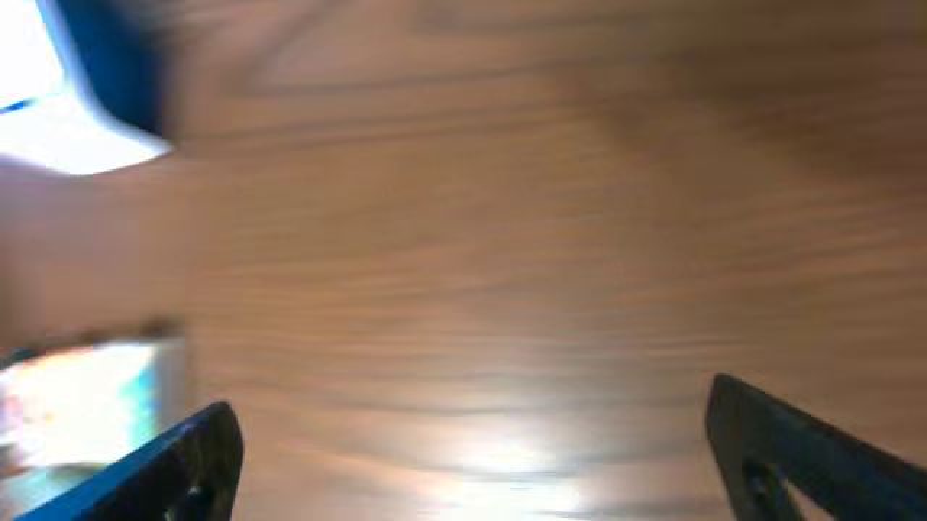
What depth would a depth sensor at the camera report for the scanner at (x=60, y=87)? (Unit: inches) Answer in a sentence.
The scanner at (x=60, y=87) is at a depth of 10.5 inches.
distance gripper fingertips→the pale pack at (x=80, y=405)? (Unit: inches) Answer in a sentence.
The pale pack at (x=80, y=405) is located 14.0 inches from the end effector's fingertips.
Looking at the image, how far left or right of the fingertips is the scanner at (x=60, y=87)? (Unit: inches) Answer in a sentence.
The horizontal offset in the image from the tool tip to the scanner at (x=60, y=87) is 9.1 inches to the left.
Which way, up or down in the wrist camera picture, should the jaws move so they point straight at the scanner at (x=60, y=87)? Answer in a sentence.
In the camera picture, the jaws need to travel toward the scanner at (x=60, y=87) by going up.
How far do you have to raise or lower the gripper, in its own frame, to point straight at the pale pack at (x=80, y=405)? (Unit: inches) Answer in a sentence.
In the end effector's frame, the vertical correction needed to align with the pale pack at (x=80, y=405) is 6.2 inches down.
